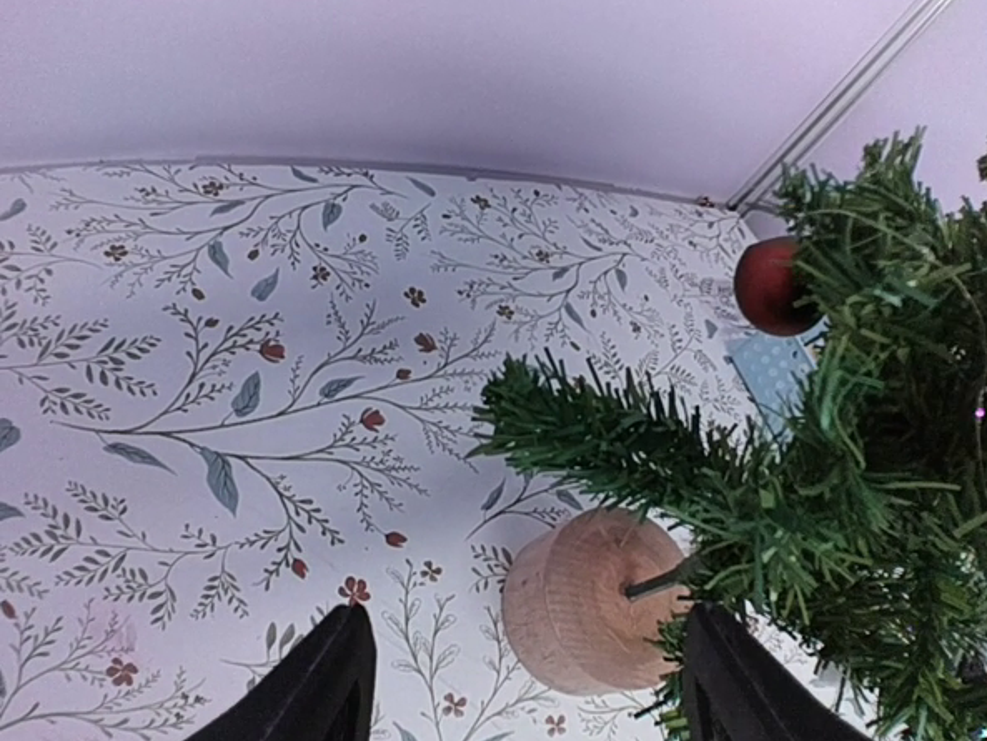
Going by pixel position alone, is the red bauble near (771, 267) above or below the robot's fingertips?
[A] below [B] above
[B] above
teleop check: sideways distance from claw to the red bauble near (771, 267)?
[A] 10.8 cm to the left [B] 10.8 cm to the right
[B] 10.8 cm to the right
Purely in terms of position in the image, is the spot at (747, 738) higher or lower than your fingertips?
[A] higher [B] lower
[B] lower
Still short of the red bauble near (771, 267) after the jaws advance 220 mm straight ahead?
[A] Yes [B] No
[B] No
